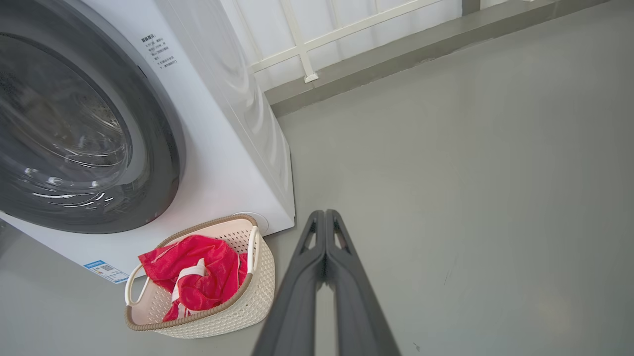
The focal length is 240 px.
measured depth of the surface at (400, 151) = 78.9 cm
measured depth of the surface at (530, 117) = 70.2 cm
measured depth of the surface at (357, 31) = 125.1 cm
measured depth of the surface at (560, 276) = 41.5 cm
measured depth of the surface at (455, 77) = 99.9 cm
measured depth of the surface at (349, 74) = 120.8 cm
